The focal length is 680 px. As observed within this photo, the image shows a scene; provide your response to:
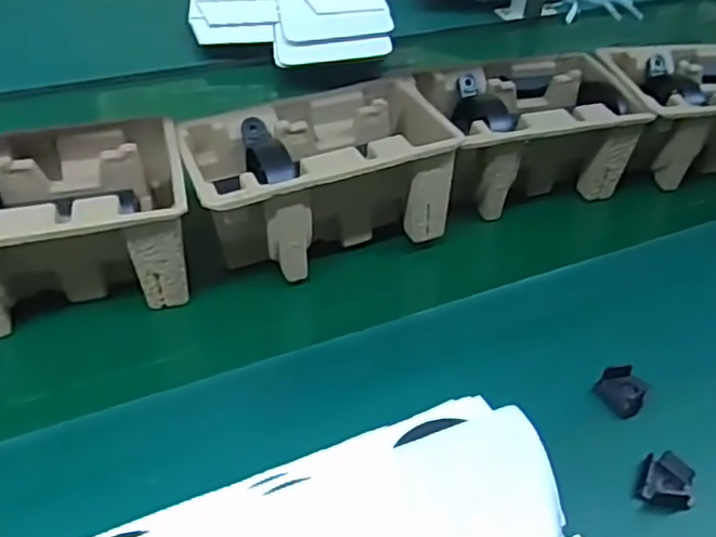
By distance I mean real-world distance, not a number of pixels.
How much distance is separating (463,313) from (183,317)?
0.246 metres

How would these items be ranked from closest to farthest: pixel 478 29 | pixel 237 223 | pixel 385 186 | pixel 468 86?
pixel 237 223, pixel 385 186, pixel 468 86, pixel 478 29

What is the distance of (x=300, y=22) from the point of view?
93.8cm

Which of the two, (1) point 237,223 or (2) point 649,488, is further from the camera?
(1) point 237,223

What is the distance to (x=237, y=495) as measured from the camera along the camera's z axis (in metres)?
0.428

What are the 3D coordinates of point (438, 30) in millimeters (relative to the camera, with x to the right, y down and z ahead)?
(133, -393, 1118)

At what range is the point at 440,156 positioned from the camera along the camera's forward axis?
1.924 ft

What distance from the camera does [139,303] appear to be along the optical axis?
586 mm

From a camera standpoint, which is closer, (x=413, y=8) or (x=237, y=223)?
(x=237, y=223)

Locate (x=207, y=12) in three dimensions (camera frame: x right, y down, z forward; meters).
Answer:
(-0.211, -0.361, 0.970)

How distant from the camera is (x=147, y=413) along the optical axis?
19.88 inches

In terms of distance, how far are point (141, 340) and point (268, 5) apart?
1.915 feet

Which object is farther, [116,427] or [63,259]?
[63,259]

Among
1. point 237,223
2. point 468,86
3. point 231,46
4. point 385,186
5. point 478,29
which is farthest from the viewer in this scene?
point 478,29

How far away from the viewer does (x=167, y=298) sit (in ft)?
1.905

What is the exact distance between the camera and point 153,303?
0.581 metres

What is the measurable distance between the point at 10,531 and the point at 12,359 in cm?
15.4

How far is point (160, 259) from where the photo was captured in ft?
1.804

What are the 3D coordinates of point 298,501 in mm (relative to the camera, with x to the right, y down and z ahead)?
(-36, 143, 418)

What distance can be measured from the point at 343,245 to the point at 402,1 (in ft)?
2.138

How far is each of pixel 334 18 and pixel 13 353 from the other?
1.997 ft

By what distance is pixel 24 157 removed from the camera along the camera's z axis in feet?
1.906

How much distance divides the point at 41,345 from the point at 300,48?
516 mm
